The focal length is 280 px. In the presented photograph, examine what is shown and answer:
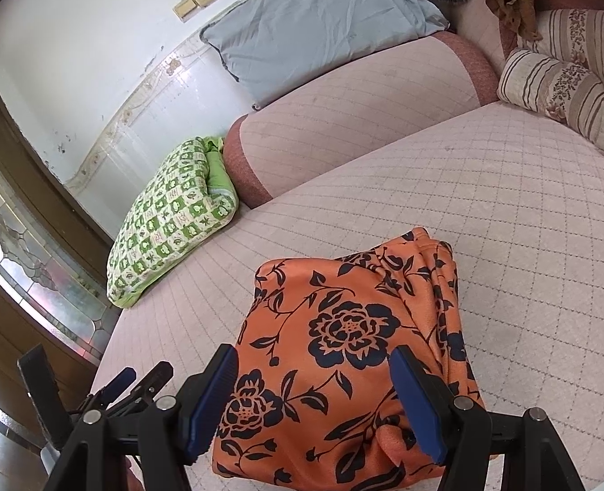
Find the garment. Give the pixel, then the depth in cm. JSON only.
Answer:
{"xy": [351, 361], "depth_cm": 18.6}

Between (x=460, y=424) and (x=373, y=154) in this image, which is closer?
(x=460, y=424)

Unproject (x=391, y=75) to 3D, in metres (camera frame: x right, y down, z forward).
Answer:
(0.212, -0.422, 0.553)

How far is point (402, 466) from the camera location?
0.113 m

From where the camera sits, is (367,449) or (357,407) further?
(357,407)

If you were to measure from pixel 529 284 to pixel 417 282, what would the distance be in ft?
0.403

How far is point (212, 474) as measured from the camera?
21.7 cm

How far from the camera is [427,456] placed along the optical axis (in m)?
0.107

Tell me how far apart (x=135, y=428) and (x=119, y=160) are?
1.306 metres

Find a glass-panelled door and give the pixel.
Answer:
(15, 236)

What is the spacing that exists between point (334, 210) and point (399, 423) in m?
0.395

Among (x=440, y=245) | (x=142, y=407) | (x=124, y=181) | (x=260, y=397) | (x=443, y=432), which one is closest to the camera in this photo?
(x=443, y=432)

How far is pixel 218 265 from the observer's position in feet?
1.930

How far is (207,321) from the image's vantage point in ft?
1.476

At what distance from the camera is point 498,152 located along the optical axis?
1.158 feet

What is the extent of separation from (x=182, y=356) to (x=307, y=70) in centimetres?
75.2

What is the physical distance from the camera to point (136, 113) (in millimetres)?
877

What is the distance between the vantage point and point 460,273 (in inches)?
10.18

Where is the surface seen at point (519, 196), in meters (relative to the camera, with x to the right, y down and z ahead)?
(0.282, -0.073, 0.275)
